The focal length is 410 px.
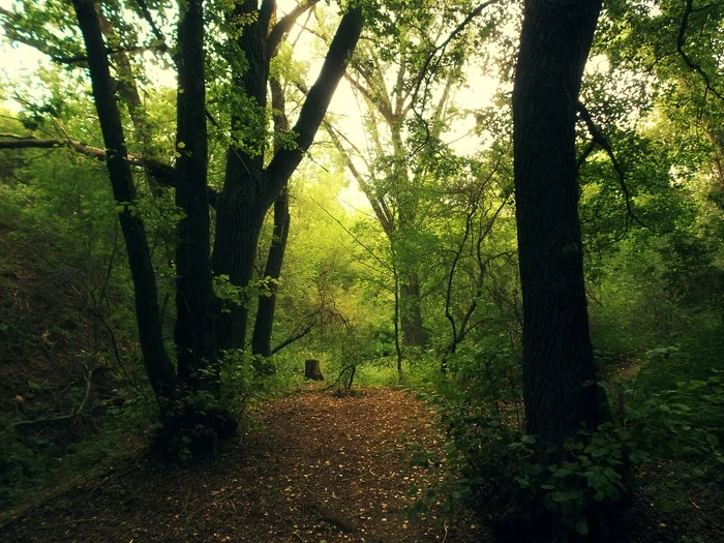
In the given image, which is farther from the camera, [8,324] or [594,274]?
[8,324]

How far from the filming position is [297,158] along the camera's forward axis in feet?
20.5

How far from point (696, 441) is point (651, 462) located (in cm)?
133

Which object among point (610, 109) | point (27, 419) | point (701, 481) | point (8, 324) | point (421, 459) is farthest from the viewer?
point (8, 324)

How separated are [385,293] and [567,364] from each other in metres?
10.5

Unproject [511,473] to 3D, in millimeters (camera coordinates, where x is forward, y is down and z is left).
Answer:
(2594, 1291, -956)

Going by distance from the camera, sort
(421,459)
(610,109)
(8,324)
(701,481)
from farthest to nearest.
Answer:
(8,324)
(610,109)
(701,481)
(421,459)

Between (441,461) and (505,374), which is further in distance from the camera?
(441,461)

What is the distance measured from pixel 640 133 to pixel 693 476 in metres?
5.83

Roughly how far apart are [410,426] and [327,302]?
5.83 metres

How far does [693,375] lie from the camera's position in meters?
4.61

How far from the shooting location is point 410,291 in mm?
11570

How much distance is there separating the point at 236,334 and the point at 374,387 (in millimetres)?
3487

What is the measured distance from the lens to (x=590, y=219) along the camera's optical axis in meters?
5.86

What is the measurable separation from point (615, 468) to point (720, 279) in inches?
186

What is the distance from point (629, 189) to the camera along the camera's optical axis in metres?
6.64

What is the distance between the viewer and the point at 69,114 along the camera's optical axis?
13.4 ft

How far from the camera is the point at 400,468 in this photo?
4.28 m

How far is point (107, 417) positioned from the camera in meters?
7.07

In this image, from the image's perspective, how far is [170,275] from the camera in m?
4.69

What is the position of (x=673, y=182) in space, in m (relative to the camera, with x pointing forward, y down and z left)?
(7.82, -1.72, -6.01)

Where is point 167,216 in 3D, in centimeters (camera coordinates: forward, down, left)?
(400, -54, 193)

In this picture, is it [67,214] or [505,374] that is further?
[67,214]
